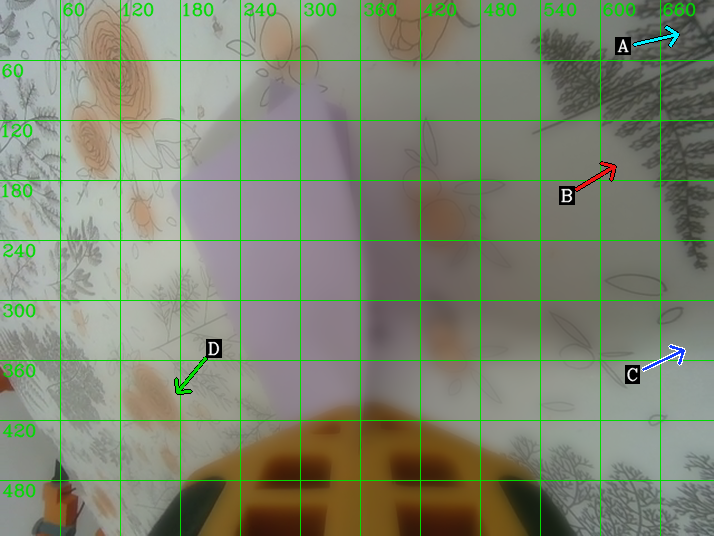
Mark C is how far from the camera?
8 cm

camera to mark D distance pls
23 cm

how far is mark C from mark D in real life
22 cm

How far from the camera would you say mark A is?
7 cm

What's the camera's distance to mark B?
8 cm

